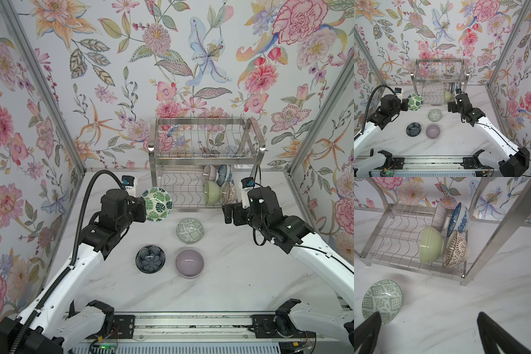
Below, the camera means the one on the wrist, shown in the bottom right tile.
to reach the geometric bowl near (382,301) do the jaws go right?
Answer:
No.
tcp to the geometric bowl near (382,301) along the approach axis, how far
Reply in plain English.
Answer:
Roughly 0.177 metres ahead of the tips.
